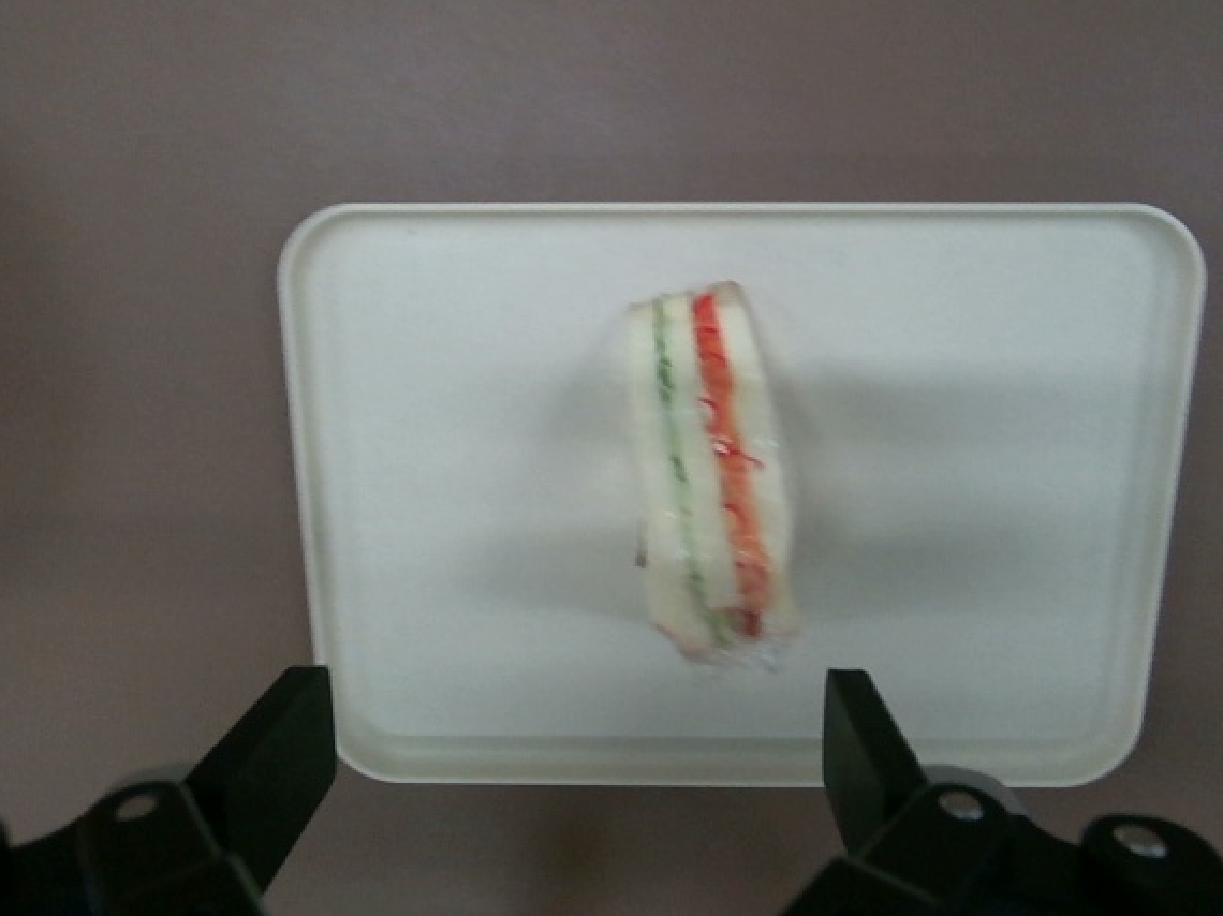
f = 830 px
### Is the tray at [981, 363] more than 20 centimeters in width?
Yes

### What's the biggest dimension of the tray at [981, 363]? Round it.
38 centimeters

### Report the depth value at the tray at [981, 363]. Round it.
35 centimeters

